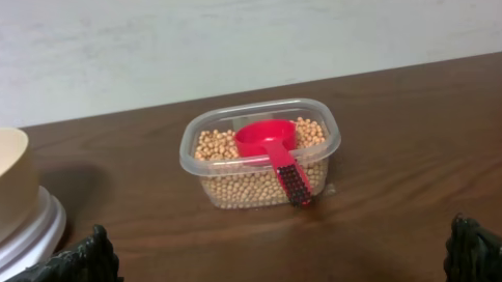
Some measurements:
(1) Distance, please: fingertips to the red scoop seen at (259, 133).
Solution: approx 27.9cm
(2) In order to align with the bowl seen at (8, 182), should the arm translate left or right?
Solution: The bowl seen at (8, 182)? left.
(3) Determine if the scale seen at (26, 248) is positioned left of the end effector. (yes/no)
Solution: Yes
(4) Approach-axis distance from fingertips to the scale seen at (26, 248), please.
Solution: About 16.1cm, forward only.
(5) How far back from the lens is the bowl seen at (8, 182)?
Solution: The camera is 27.9cm from the bowl seen at (8, 182).
